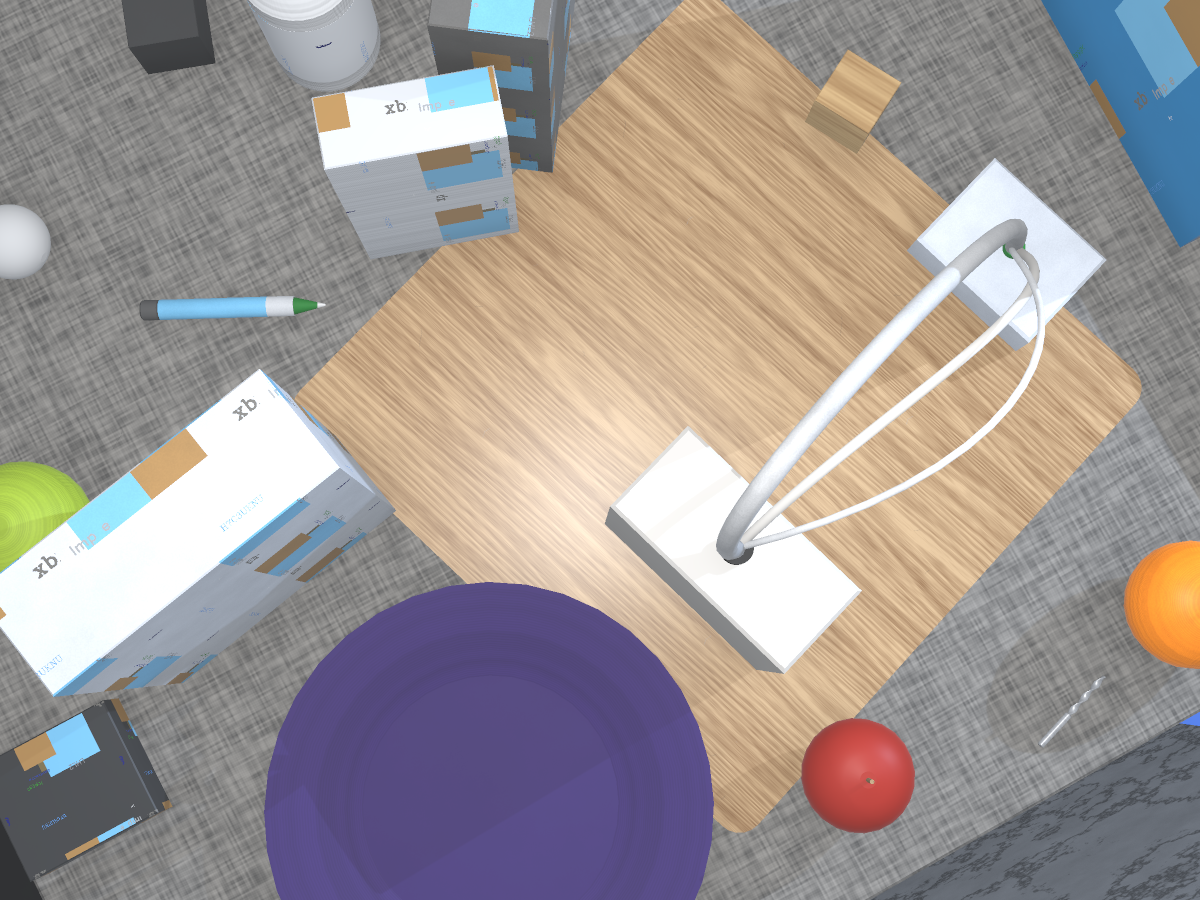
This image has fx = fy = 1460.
Question: Pick the farther one: the spot at (857, 611) or the box near (420, 161).
Answer: The spot at (857, 611)

Question: The cube near (852, 101) is how far from the camera?
Answer: About 87.6 cm

Question: The marker near (225, 307) and the spot at (487, 12): which one is nearer to the camera?
Answer: The spot at (487, 12)

